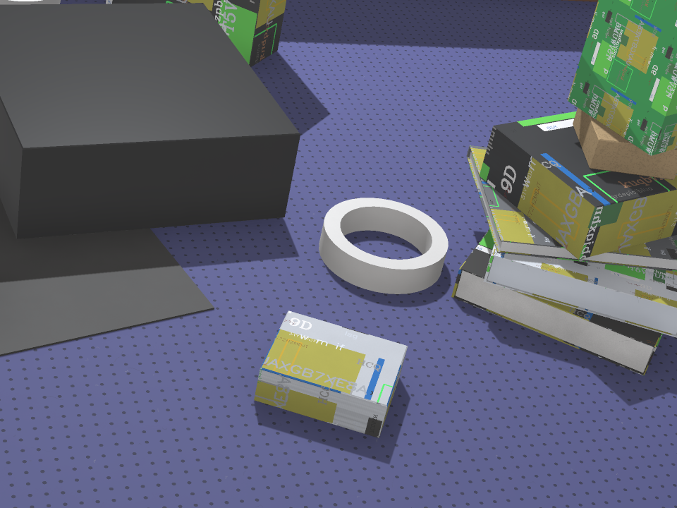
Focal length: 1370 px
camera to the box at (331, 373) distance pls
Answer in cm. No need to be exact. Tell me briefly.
Somewhere near 94 centimeters.
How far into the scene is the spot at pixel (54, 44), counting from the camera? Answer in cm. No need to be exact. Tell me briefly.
Its depth is about 114 centimeters.
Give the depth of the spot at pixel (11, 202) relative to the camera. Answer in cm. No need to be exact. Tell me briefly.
105 centimeters from the camera.
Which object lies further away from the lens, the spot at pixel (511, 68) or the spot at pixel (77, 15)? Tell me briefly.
I'd go with the spot at pixel (511, 68).
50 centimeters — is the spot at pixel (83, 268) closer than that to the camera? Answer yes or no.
no
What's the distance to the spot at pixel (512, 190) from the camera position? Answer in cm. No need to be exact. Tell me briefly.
The spot at pixel (512, 190) sits about 109 centimeters away.
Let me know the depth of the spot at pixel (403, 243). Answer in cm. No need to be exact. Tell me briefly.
Its depth is about 114 centimeters.
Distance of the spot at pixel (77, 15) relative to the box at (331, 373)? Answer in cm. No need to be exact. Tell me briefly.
Estimated: 45 centimeters.
